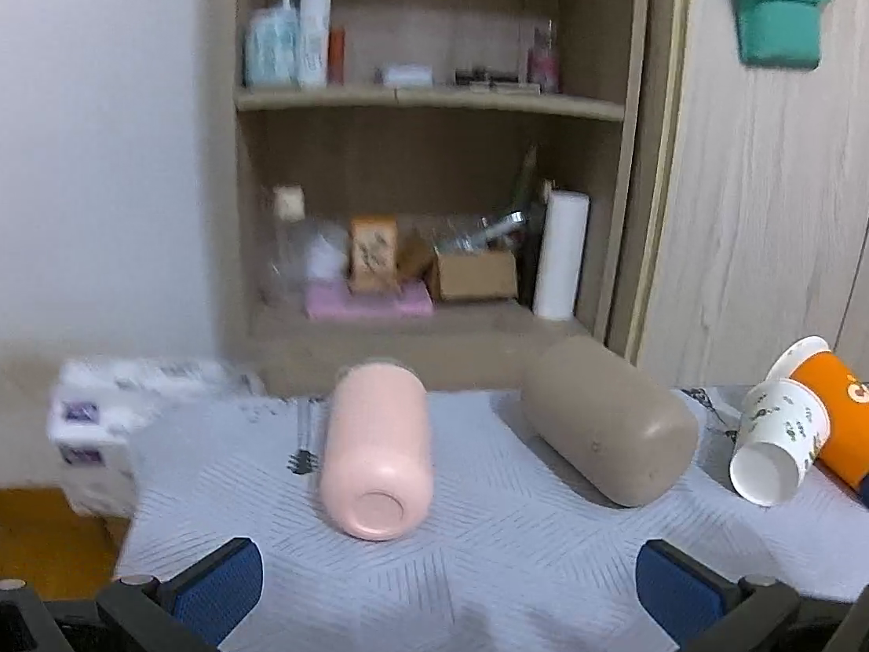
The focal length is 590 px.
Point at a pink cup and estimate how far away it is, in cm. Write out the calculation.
Pixel: (377, 487)
Edges: (324, 451), (429, 451)
Size in pixels = 429 - 324 = 105 px
True size ≈ 5.7 cm
Distance = focal length × true size / size in pixels = 590 × 5.7 / 105 = 32.0 cm
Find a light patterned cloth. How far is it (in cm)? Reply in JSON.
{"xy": [512, 594], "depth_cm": 29.7}
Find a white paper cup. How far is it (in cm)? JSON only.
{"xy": [786, 427], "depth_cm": 35.2}
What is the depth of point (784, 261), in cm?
70.1
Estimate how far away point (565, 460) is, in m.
0.40
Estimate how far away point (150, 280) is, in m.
0.96
